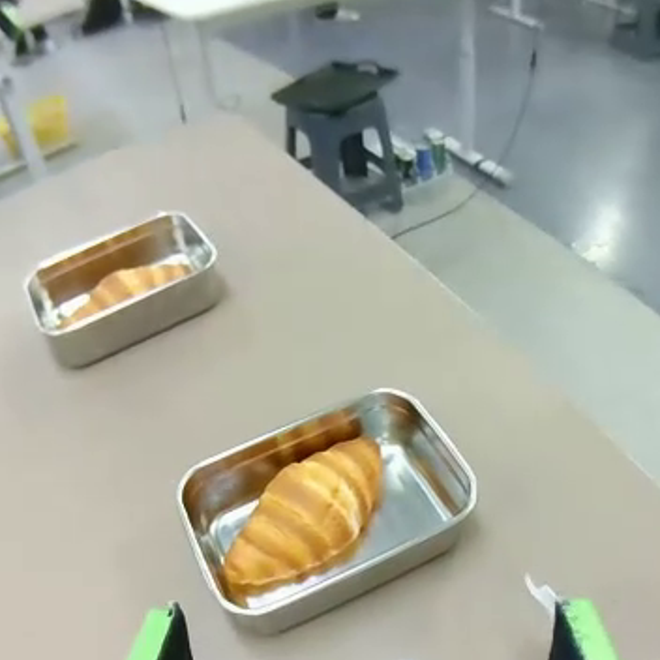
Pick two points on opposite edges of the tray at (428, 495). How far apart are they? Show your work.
Real size ≈ 12.9 cm
Edge pixels: (292, 423), (367, 589)
Size in pixels = √((367 − 292)² + (589 − 423)²) = 182 px
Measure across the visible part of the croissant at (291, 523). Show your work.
Real size ≈ 11.7 cm
Edge pixels: (228, 551), (379, 486)
Size in pixels = √((379 − 228)² + (551 − 486)²) = 164 px
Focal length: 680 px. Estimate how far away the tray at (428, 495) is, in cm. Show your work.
Depth = focal length × real size ÷ size in pixels = 680 × 12.9 ÷ 182 = 48.2 cm
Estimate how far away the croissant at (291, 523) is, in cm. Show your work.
Depth = focal length × real size ÷ size in pixels = 680 × 11.7 ÷ 164 = 48.5 cm
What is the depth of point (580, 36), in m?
3.32
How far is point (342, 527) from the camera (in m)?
0.45
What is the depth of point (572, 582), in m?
0.44
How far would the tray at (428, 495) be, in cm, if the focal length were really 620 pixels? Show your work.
Depth = focal length × real size ÷ size in pixels = 620 × 12.9 ÷ 182 = 43.9 cm
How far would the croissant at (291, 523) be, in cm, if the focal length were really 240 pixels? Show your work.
Depth = focal length × real size ÷ size in pixels = 240 × 11.7 ÷ 164 = 17.1 cm
